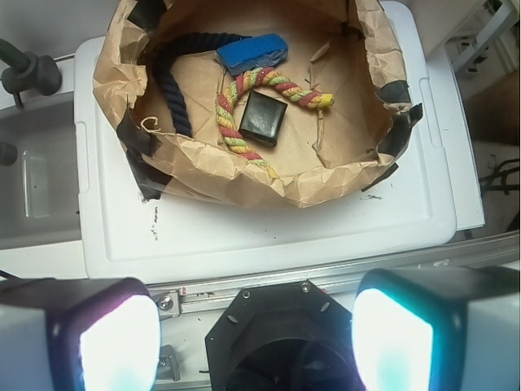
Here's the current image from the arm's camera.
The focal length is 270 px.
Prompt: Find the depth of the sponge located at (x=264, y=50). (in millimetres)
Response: 287 mm

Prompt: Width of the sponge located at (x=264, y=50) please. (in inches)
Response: 1.3 in

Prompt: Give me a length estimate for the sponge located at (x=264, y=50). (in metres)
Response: 0.075 m

